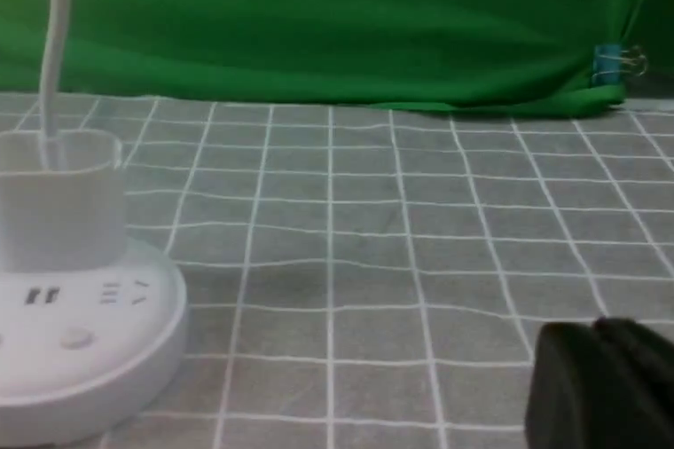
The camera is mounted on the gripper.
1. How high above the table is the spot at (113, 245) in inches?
1.5 inches
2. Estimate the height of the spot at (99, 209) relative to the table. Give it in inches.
2.4 inches
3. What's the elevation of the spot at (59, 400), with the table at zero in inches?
0.9 inches
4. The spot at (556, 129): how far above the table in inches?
0.0 inches
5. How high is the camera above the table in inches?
10.5 inches
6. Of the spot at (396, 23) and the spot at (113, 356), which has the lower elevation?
the spot at (113, 356)
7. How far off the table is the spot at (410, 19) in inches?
2.7 inches
